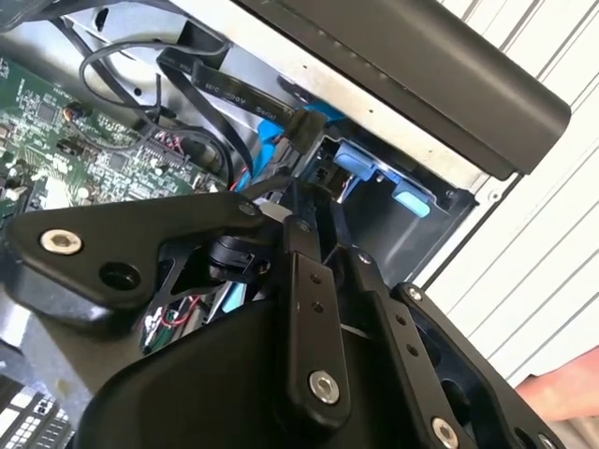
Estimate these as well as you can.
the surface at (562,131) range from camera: 137 mm
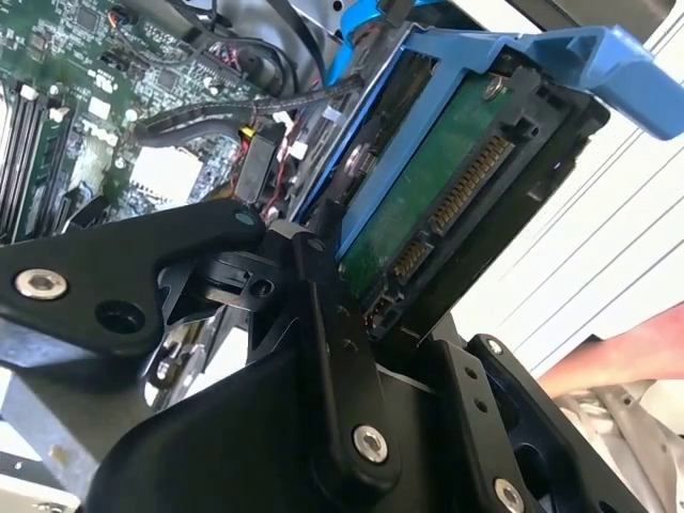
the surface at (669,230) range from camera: 382 mm
